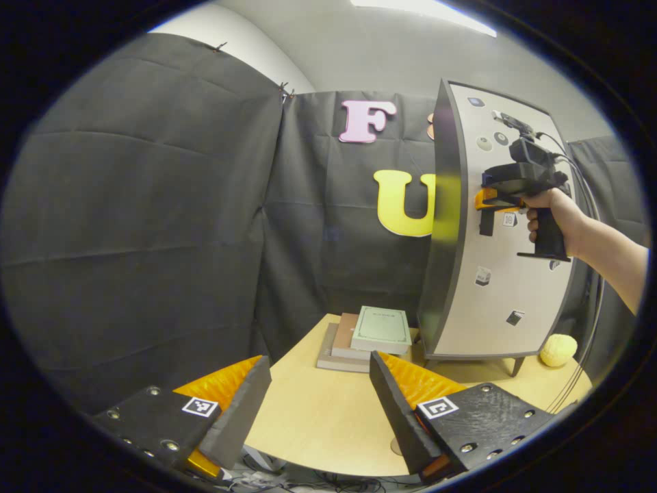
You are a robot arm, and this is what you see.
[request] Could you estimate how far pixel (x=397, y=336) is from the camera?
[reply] 59.3 cm
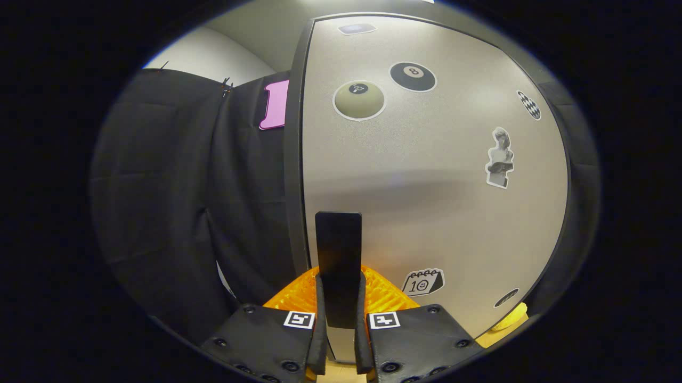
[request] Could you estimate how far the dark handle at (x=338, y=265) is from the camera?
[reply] 9.9 cm
